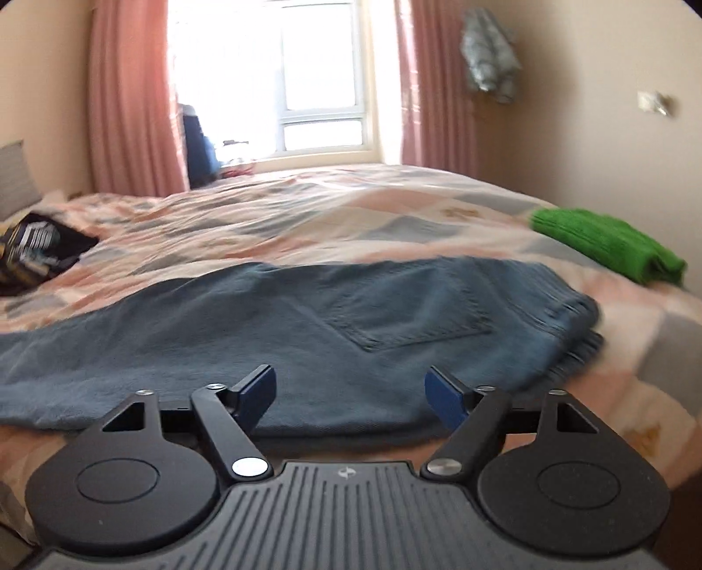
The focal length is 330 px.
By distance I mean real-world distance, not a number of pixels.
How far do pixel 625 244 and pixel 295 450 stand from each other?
0.503m

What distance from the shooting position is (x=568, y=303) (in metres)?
0.234

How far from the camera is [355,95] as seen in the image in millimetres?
2490

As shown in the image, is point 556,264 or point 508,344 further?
point 556,264

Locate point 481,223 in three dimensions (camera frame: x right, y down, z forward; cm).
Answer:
(24.9, -14.1, 56.2)

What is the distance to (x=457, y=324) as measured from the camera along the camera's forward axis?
0.783 feet

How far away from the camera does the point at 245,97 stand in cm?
234.7

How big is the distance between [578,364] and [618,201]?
61.67 inches

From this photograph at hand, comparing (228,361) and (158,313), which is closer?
(228,361)

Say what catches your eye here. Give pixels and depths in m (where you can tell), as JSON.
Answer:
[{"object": "folded green cloth", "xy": [610, 244], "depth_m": 0.365}, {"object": "bright window", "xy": [320, 79]}]

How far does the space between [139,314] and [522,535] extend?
38.1 cm

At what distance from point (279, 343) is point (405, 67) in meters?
2.190

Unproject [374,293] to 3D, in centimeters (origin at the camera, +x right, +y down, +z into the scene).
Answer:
(2.4, -0.4, 29.7)

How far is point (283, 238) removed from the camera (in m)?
0.586

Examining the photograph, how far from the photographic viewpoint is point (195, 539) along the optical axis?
0.120 ft

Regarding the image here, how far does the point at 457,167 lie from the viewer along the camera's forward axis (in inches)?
77.68

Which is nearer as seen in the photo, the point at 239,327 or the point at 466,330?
the point at 466,330

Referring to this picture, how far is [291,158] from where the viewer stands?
2607mm
